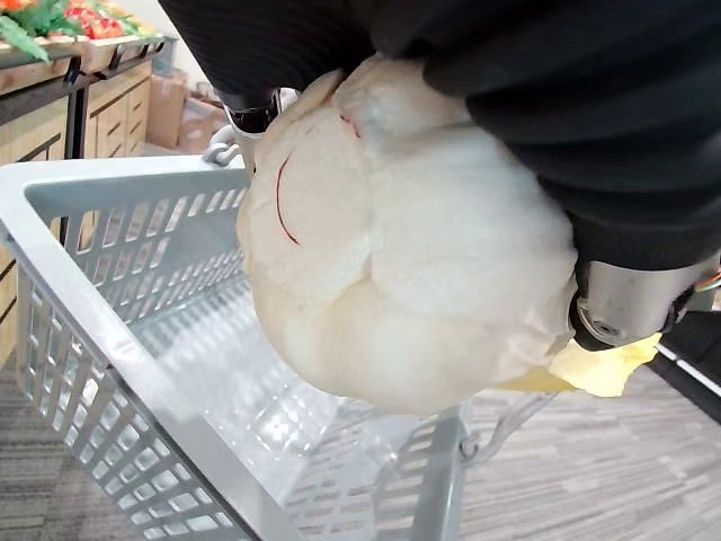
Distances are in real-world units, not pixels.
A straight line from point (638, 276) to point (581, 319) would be 2.9 centimetres long.
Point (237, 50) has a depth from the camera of 6.5 centimetres.
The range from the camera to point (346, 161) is 5.8 centimetres.
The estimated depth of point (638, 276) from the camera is 6.1 centimetres.
